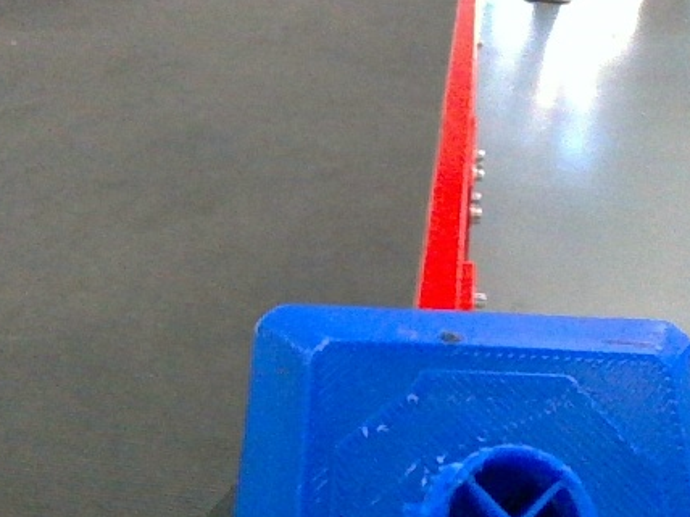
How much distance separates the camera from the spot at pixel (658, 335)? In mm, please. I'd estimate 69 mm.
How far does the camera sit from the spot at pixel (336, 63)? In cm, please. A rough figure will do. Estimated at 90 cm.
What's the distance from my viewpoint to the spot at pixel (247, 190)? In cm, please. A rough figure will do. I'd say 62 cm.
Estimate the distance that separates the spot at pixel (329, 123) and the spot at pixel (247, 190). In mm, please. 168 mm or so.
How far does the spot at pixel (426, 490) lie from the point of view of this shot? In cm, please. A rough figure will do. 6 cm.
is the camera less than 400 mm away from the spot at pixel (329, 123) No
